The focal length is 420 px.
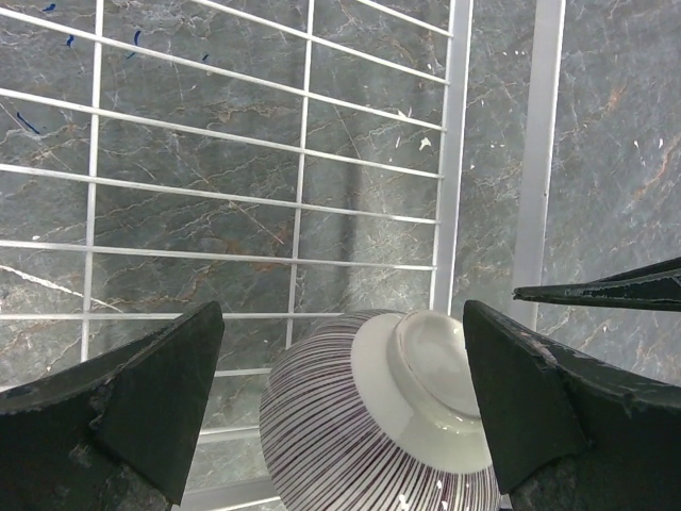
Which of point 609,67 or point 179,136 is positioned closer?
point 179,136

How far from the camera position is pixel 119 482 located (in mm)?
82

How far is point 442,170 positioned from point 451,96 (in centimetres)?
5.3

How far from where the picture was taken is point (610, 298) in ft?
0.454

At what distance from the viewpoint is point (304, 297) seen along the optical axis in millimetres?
249

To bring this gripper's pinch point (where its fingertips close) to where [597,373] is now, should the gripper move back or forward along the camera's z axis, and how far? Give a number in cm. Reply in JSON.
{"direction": "back", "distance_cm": 6.8}

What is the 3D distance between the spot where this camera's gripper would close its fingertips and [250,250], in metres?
0.099

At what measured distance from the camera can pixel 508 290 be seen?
0.333m

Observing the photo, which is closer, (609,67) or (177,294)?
(177,294)

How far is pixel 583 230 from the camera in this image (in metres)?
0.377

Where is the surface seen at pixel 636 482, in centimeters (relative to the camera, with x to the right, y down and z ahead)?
(4.4, 3.4, 6.2)

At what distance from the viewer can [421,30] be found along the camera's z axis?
275 mm

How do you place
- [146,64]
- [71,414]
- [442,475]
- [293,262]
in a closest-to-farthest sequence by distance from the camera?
[71,414] < [442,475] < [146,64] < [293,262]

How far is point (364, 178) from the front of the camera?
262mm

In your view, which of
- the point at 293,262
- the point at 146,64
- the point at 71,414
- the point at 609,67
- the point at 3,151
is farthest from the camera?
the point at 609,67

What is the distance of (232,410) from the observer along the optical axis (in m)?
0.231

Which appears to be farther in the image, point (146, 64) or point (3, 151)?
point (146, 64)

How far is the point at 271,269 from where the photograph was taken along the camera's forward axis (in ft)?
0.780

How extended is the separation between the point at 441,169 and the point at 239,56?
149 mm

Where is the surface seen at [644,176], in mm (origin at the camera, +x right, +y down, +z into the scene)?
(303, -80, 419)

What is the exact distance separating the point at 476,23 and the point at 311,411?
11.41 inches

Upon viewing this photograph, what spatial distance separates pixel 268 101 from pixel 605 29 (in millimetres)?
335

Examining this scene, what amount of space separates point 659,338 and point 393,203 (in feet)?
1.274

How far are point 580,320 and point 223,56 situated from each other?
0.368m

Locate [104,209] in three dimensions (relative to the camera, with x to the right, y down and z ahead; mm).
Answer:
(-115, -22, 195)

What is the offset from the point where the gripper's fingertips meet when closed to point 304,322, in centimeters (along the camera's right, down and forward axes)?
(-2.3, 2.1, 10.1)

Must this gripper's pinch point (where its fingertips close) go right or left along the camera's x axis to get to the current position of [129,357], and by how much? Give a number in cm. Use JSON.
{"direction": "left", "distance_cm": 4.8}
